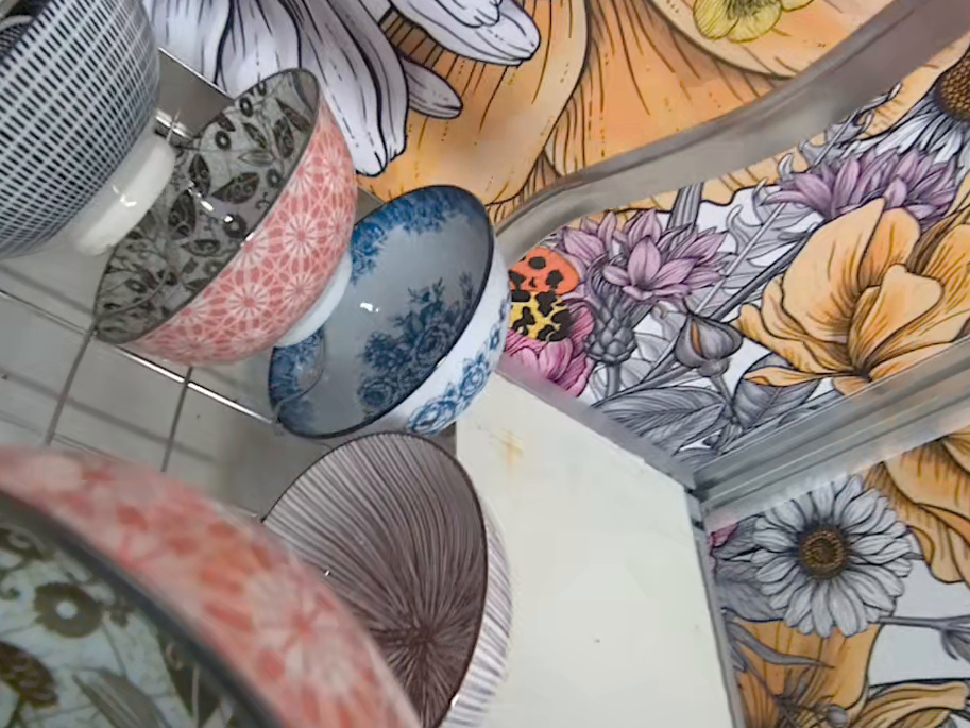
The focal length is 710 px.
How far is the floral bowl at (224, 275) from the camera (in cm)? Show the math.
Real span ~ 9.1 cm
Edge pixels: (172, 359), (329, 112)
Span in pixels = sqrt((329 - 172)**2 + (359 - 112)**2) = 293 px
Depth = focal length * real span / span in pixels = 710 * 9.1 / 293 = 22.1 cm
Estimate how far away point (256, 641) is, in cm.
6.9
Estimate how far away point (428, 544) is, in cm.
24.2
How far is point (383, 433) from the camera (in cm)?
24.7
